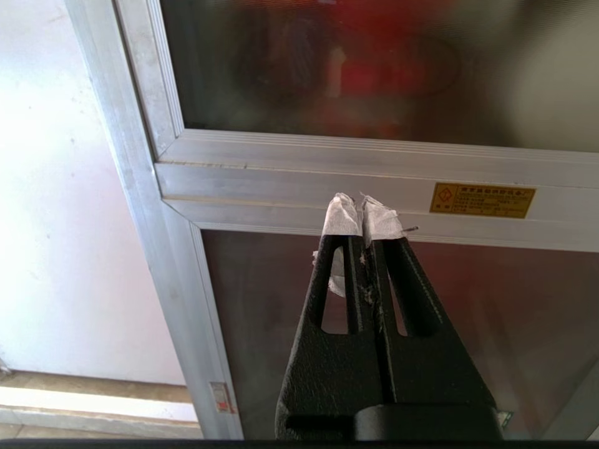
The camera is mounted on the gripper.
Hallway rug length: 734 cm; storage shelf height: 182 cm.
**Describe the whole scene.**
A black two-fingered gripper with pale wrapped tips points toward a silver metal frame holding dark, shiny panels. A small yellow label with dark writing is stuck on the frame's crossbar. On the left is a bright, pale surface with a ledge at the bottom.

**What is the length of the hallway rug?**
The hallway rug is 734 cm long.

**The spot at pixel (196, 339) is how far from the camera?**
Roughly 0.541m

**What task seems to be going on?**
The gripper may be approaching a metal-framed door or window, but the exact task isn't clear.

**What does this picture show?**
A black gripper with pale tape on its fingertips is in front of a metal-framed door or window with dark panels.

